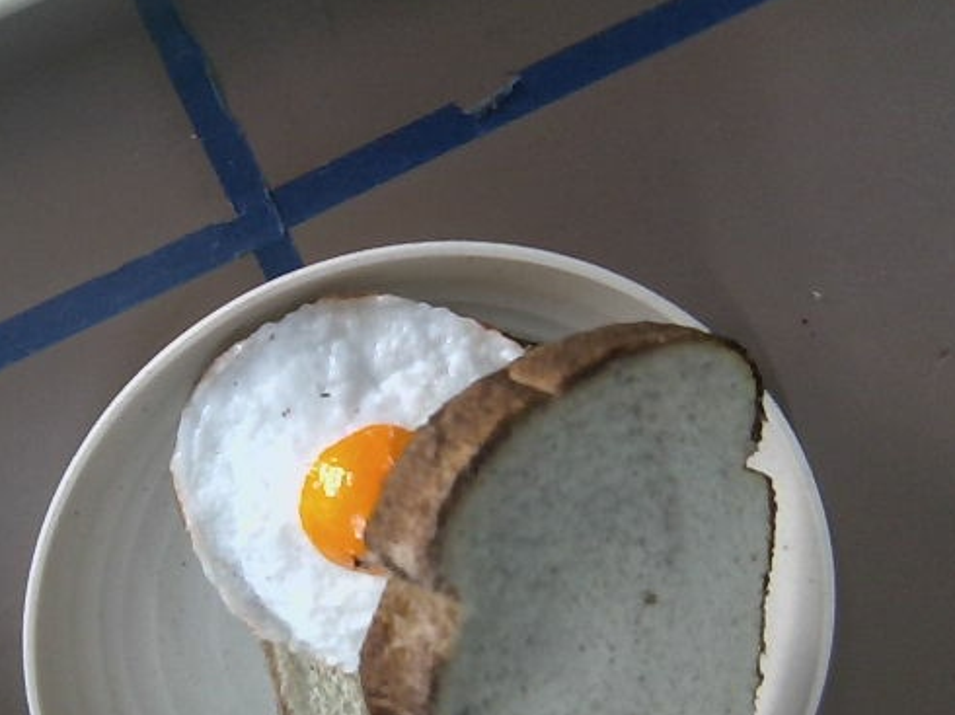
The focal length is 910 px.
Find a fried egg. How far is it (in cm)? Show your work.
Location: (320, 474)
Endpoints: (232, 608), (395, 297)
Apparent size = sqrt((395 - 232)^2 + (608 - 297)^2) = 351 px
Physical size: about 8.3 cm
Depth = focal length * physical size / apparent size = 910 * 8.3 / 351 = 21.5 cm
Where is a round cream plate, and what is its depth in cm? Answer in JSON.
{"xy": [106, 667], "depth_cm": 23.0}
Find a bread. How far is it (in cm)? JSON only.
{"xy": [611, 591], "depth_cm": 15.7}
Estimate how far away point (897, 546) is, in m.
0.253
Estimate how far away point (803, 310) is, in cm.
23.5
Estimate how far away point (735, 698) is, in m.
0.184
